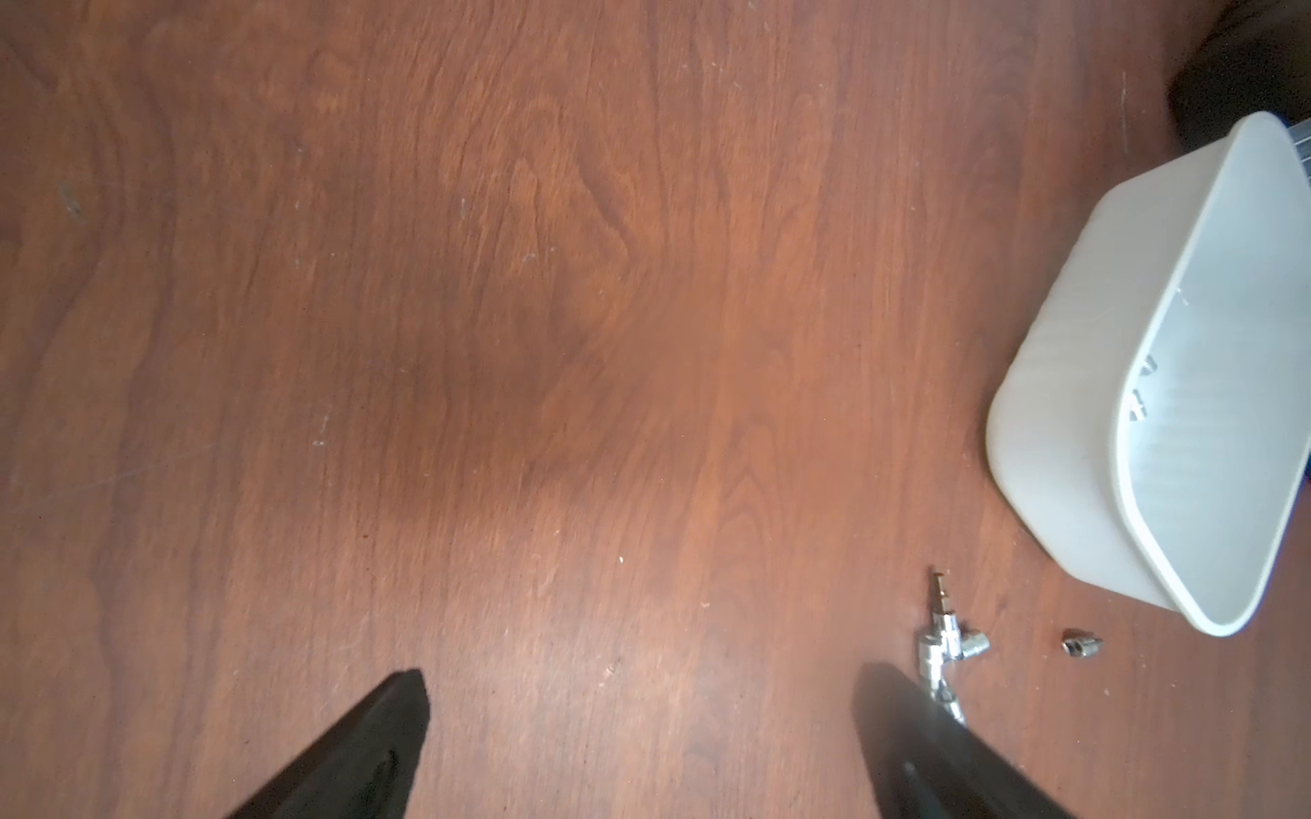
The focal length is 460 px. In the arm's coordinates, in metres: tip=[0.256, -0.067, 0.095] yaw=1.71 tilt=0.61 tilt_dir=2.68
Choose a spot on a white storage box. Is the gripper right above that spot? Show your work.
White storage box: pixel (1154, 501)
Spot straight below the gripper: (565, 567)
Gap right in the image: about 0.379 m
Gap up in the image: about 0.002 m
Image right, in the arm's axes = (cos(yaw), sin(yaw)) = (cos(1.71), sin(1.71)) = (-0.139, 0.990)
Image up, in the arm's axes = (-sin(yaw), cos(yaw)) = (-0.990, -0.139)
Move = gap right * image right + gap up * image up = 0.379 * (-0.139, 0.990) + 0.002 * (-0.990, -0.139) = (-0.055, 0.375) m
New position = tip + move = (0.256, -0.067) + (-0.055, 0.375) = (0.201, 0.308) m
Distance to move = sqrt((-0.055)^2 + 0.375^2) = 0.379 m
Lined up (within 0.02 m)? 0.379 >= 0.02, so no
